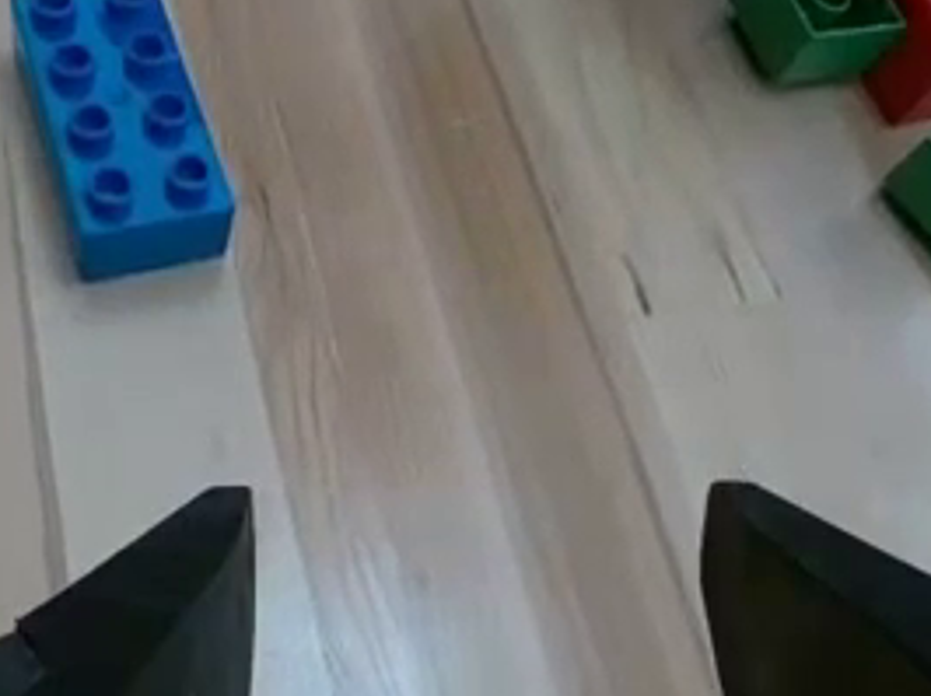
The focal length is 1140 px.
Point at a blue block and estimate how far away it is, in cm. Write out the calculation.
Position in the image: (148, 201)
Endpoints: (46, 144), (198, 102)
Apparent size = sqrt((198 - 46)^2 + (144 - 102)^2) = 158 px
Real size: about 3.2 cm
Depth = focal length * real size / apparent size = 1140 * 3.2 / 158 = 23.1 cm
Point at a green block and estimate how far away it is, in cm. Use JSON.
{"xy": [817, 12], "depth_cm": 29.6}
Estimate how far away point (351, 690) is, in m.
0.21
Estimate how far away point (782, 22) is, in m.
0.29
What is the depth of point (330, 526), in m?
0.23
